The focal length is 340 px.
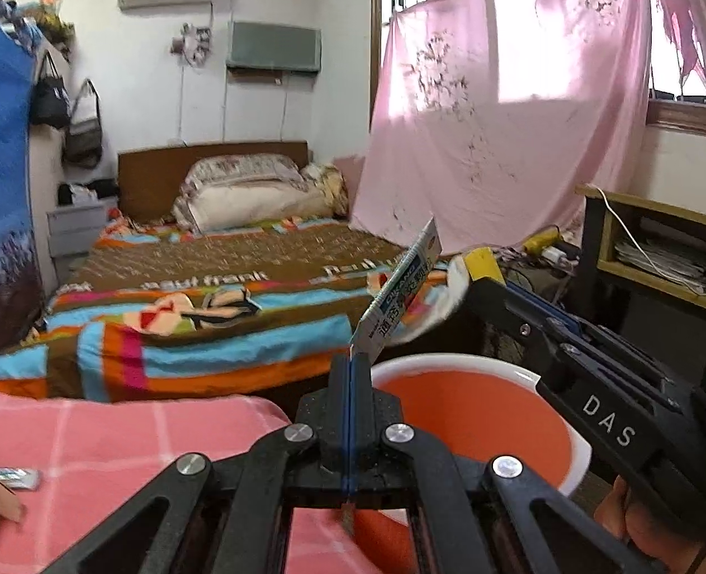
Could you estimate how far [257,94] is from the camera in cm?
221.5

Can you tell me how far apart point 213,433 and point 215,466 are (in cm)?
23.1

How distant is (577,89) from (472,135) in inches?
18.99

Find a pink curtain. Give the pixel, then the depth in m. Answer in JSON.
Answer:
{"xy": [512, 108], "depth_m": 0.988}

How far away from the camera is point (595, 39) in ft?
2.054

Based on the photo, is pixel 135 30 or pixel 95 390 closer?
pixel 95 390

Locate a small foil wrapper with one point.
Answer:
[14,478]

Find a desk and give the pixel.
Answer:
(652, 237)

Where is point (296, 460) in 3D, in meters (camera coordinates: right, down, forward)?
(-0.013, 0.041, 0.074)

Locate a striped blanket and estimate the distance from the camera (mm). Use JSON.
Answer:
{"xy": [199, 315], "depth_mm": 636}

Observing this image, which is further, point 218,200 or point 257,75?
point 257,75

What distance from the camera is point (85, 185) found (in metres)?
1.637

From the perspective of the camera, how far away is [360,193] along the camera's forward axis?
1.773 meters

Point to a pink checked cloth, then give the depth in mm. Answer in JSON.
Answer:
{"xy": [104, 455], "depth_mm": 197}

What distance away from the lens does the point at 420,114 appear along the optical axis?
4.580ft

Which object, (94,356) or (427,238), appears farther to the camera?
(94,356)

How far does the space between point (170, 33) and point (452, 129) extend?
217.1 centimetres

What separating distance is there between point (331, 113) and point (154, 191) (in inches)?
52.98

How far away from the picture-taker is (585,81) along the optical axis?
2.335 feet

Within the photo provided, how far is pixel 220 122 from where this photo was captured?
2.168 m

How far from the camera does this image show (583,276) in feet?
1.849

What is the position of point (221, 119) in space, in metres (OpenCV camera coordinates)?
(-0.959, -1.218, 2.161)
